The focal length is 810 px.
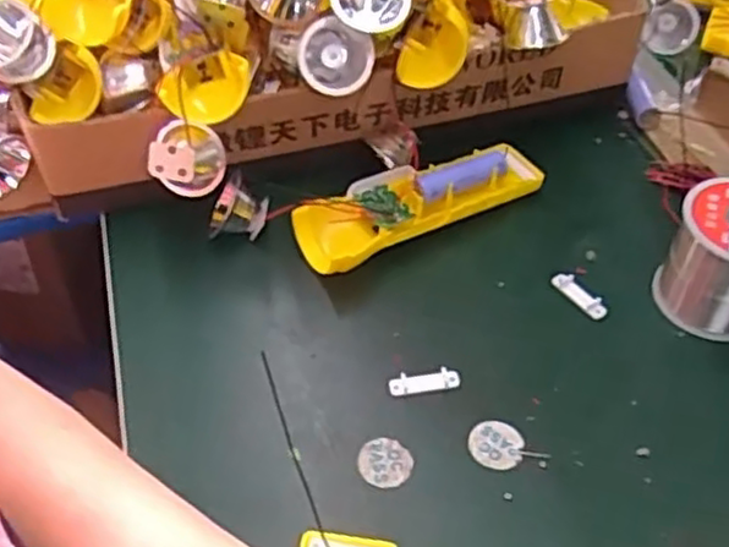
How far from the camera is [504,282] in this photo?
487 millimetres

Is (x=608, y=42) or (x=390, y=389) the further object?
(x=608, y=42)

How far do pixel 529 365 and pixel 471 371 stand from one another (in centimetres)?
3.2

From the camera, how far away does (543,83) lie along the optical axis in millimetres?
562

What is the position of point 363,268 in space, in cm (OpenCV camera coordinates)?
(0.0, -0.3, 49.3)

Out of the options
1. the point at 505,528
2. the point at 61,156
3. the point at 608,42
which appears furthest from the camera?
the point at 608,42

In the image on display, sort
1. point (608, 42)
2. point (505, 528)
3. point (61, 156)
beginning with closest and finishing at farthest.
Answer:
point (505, 528) < point (61, 156) < point (608, 42)

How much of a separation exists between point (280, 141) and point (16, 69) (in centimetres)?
16.2

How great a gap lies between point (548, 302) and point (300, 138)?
7.50 inches

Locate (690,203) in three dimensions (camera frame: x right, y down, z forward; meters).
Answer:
(0.177, -0.038, 0.437)

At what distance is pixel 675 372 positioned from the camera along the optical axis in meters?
0.43

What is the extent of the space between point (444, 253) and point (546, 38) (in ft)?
0.49

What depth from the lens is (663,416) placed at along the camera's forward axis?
1.366 ft

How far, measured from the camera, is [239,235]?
20.06 inches

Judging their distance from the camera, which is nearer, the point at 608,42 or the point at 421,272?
the point at 421,272

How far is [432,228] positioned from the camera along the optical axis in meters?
0.50

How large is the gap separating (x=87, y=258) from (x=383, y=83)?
2.291 feet

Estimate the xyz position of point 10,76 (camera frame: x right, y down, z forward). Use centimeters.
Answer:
(-21.1, -11.8, 49.0)

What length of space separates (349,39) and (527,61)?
0.423 feet

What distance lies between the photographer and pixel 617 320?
0.47 metres

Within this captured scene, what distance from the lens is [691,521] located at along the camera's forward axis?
14.88 inches

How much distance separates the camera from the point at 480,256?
0.50m
